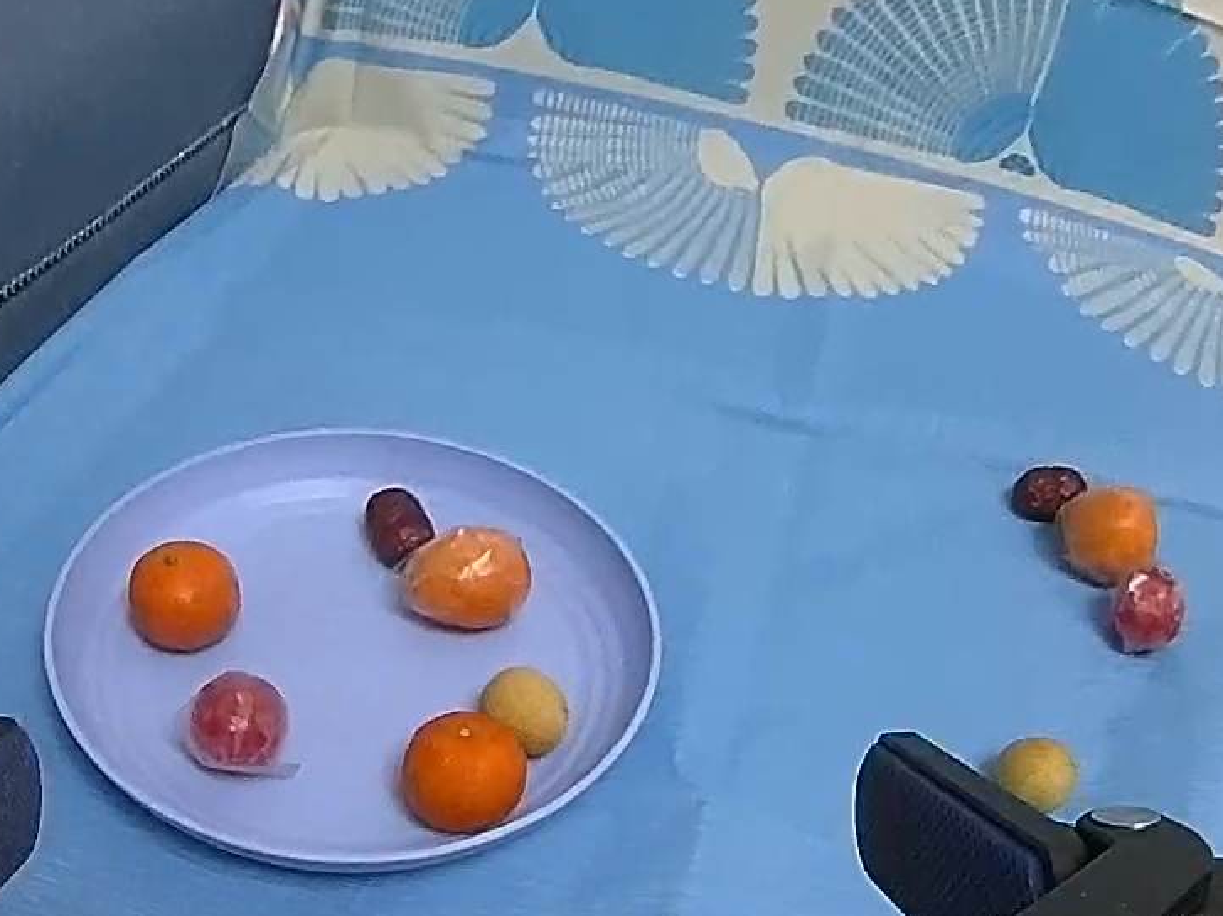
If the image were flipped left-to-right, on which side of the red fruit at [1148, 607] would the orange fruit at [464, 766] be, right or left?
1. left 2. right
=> 2
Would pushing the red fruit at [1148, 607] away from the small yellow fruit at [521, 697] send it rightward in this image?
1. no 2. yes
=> 2
